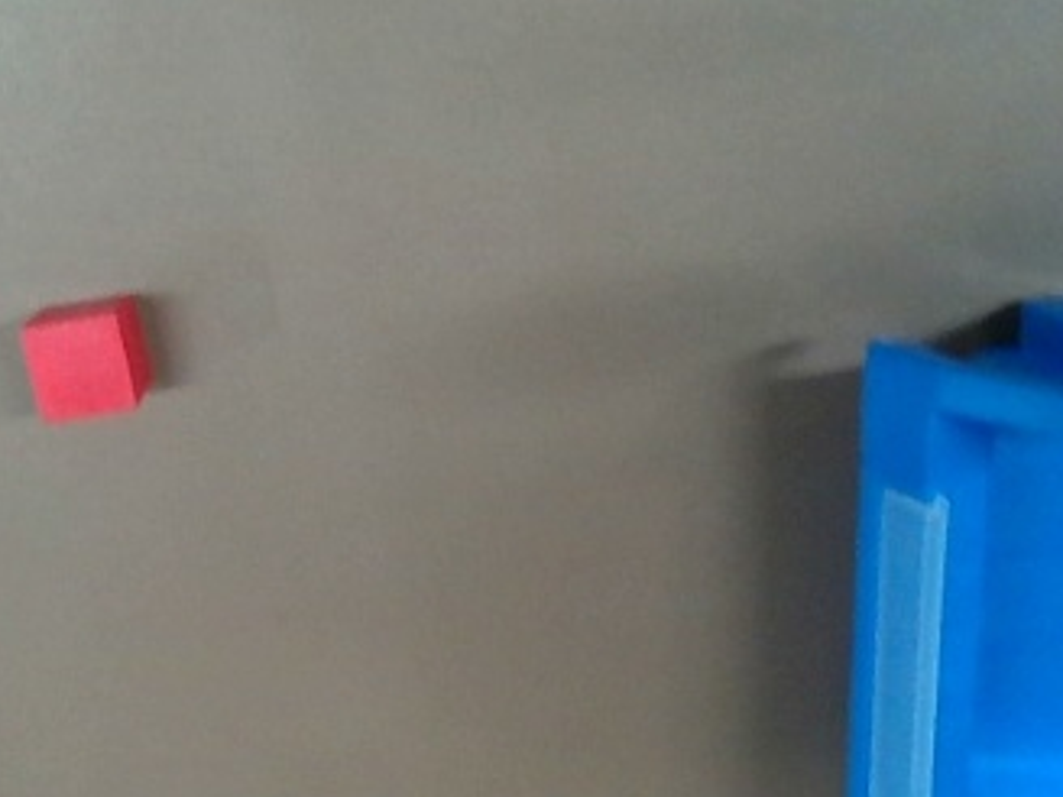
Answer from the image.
Side to side, the width of the red cube at (x=89, y=358) is about four centimetres.
